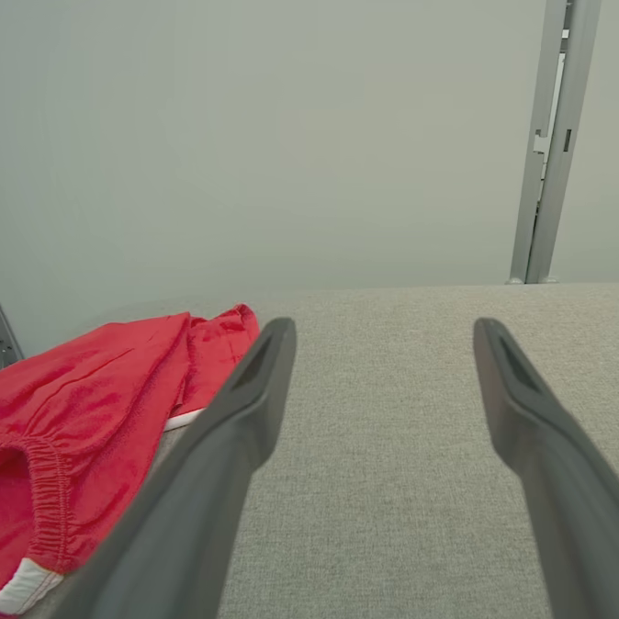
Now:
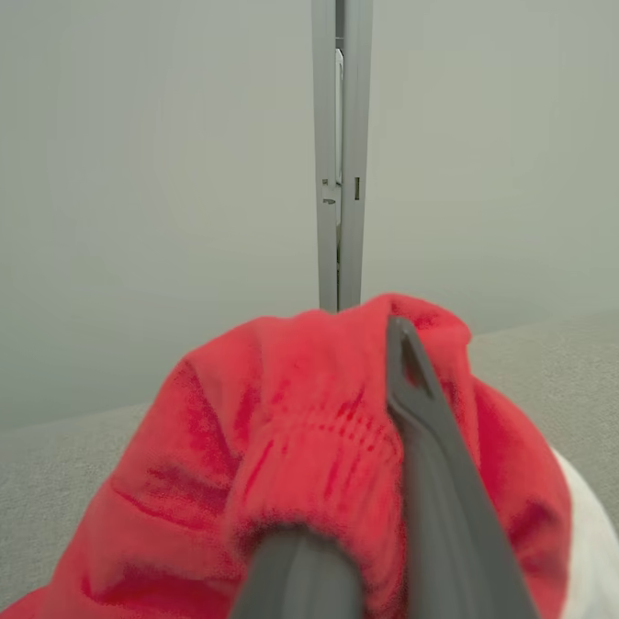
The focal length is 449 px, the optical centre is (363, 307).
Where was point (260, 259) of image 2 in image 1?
[467, 202]
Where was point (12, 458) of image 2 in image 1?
[297, 296]
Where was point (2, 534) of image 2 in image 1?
[301, 329]
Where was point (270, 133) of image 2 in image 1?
[495, 85]
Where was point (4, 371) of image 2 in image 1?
[258, 273]
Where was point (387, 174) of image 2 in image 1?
[598, 127]
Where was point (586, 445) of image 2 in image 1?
out of view
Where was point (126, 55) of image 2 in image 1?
[390, 18]
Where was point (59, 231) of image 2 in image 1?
[317, 163]
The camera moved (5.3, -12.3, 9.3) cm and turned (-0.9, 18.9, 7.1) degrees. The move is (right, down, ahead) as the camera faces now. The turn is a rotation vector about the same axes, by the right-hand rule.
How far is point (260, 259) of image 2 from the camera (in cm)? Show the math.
Same point in image 1: (467, 202)
Lens distortion: small
Without the rotation = (467, 202) rotated by (0.9, -18.9, -7.1) degrees = (303, 193)
Shift in y = 193 - 259 = -66 px
Pixels from centre = 193 - 307 = -114 px
Depth = (focal length * move down - pixels from centre * move ahead) / shift = (449 * (-12.3) - (-114) * 9.3) / (-66) = (-5522.7 - (-1060.2)) / (-66) = -4462.5 / (-66) = 67.6 cm
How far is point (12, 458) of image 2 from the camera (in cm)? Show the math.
Same point in image 1: (297, 296)
Lens distortion: too large to triangulate
Estimated depth ≈ 35.5 cm
